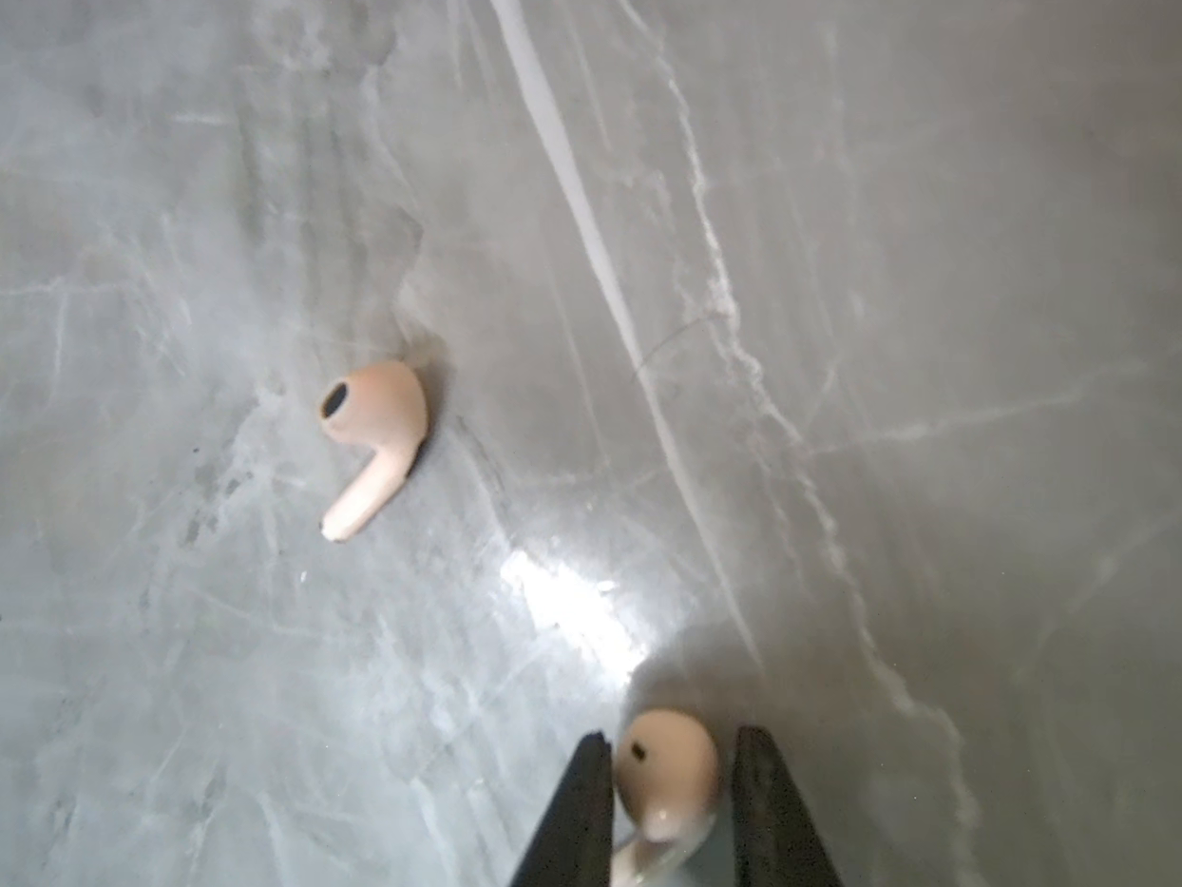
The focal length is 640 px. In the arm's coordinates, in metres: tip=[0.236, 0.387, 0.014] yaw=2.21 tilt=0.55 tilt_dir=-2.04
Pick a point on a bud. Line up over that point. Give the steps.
Bud: at (667, 781)
Going straight down, the gripper lands at: (664, 771)
Gap right in the image ≈ 0.001 m
Gap up in the image ≈ 0.000 m
Image right, in the arm's axes = (cos(yaw), sin(yaw)) = (cos(2.21), sin(2.21)) = (-0.597, 0.803)
Image up, in the arm's axes = (-sin(yaw), cos(yaw)) = (-0.803, -0.597)
Move = gap right × image right + gap up × image up = 0.001 × (-0.597, 0.803) + 0.000 × (-0.803, -0.597) = (-0.001, 0.001) m
Goal = tip + move = (0.236, 0.387) + (-0.001, 0.001) = (0.235, 0.388) m
Length of the move = √((-0.001)² + 0.001²) = 0.001 m
Lined up to begin with (within 0.02 m)? 0.001 < 0.02, so yes
